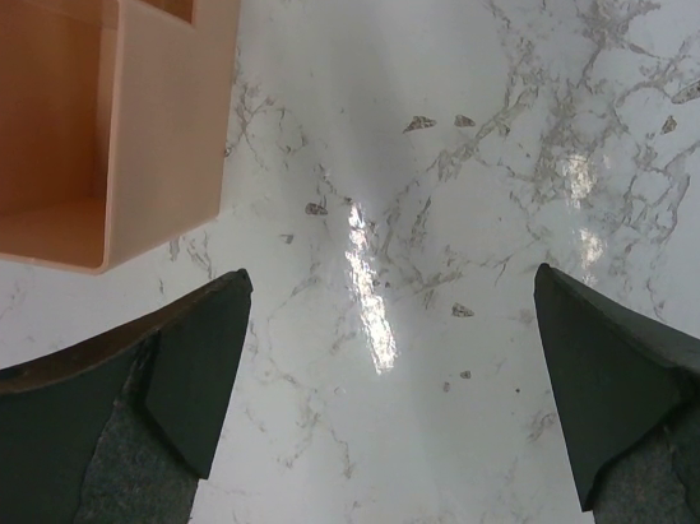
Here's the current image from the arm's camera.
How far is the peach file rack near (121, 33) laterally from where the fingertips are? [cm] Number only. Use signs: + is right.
-7.6

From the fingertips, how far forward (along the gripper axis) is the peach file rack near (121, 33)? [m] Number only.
0.049

